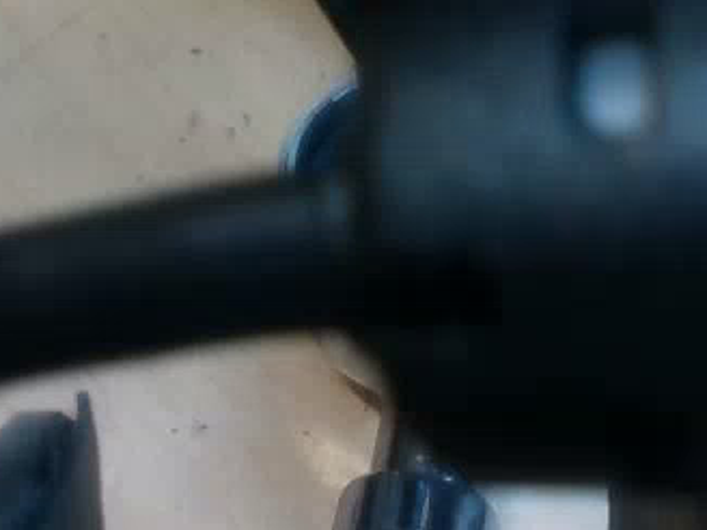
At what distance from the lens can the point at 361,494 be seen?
0.675 ft

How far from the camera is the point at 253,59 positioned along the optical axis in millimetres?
289

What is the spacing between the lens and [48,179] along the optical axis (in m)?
0.266

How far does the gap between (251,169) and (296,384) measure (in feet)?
0.171

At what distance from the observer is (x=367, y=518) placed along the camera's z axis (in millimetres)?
200

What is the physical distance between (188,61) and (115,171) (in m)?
0.034

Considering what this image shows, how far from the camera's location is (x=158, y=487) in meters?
0.226

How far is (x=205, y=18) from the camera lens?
296mm

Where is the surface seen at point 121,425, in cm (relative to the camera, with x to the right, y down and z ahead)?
(-4.1, 2.8, 23.3)

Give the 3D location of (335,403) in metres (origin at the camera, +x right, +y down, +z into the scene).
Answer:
(-0.003, 0.025, 0.237)

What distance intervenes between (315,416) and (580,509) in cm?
4.9

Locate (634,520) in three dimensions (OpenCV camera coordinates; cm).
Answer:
(2.5, 2.3, 11.8)

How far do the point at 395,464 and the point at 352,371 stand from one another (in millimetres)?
26

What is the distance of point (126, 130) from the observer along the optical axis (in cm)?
27.5

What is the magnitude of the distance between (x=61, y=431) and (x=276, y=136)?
0.558ft

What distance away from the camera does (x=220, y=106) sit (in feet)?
0.918

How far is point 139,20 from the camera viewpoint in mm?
295
